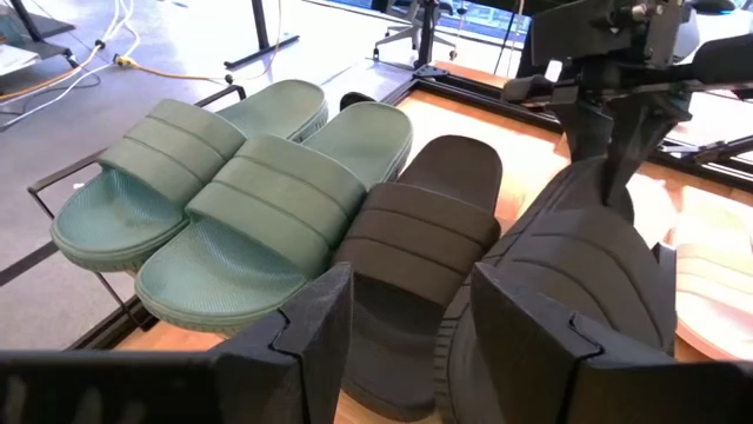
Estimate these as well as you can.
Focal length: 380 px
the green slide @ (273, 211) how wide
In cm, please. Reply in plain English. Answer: The breadth of the green slide @ (273, 211) is about 8.2 centimetres.
